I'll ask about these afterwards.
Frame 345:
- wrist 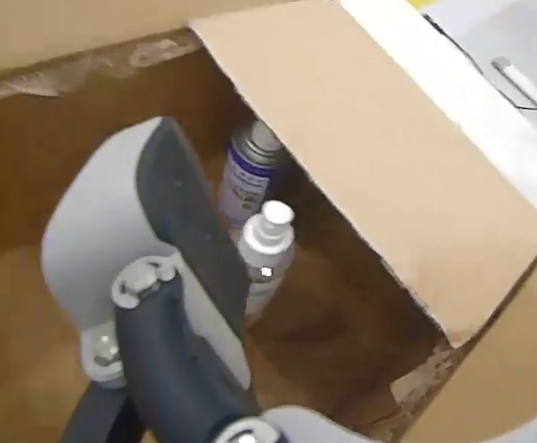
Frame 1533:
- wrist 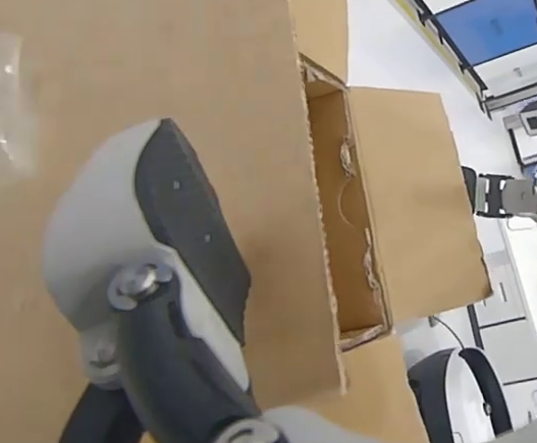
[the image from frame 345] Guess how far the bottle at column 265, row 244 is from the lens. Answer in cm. ~28.3 cm
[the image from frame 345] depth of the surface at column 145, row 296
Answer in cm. ~8.8 cm
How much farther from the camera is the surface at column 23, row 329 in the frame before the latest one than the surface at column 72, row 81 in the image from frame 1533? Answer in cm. 15.6 cm
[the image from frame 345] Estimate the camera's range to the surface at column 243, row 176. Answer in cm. ~34.5 cm
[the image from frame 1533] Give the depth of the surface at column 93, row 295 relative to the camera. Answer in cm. ~9.7 cm
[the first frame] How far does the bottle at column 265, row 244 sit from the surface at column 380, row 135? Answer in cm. ~9.1 cm
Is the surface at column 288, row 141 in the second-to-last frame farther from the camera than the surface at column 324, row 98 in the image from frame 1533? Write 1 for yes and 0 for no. 0
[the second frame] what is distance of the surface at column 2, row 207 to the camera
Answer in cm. ~20.5 cm
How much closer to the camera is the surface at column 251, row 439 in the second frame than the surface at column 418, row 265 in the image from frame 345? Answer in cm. 17.7 cm
